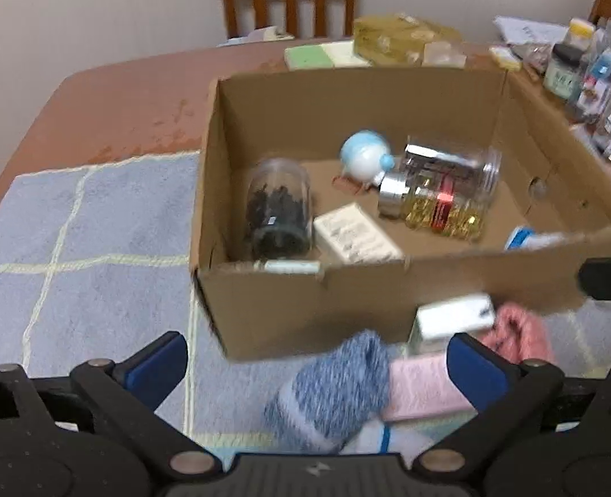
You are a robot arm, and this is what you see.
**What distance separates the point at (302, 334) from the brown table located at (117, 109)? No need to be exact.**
18 inches.

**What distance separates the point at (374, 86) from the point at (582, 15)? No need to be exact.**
55 inches.

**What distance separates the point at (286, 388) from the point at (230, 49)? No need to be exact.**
23 inches.

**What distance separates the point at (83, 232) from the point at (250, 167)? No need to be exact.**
7 inches.

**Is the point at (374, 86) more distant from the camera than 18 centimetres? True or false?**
True.

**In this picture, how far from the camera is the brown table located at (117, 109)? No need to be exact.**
21 inches.

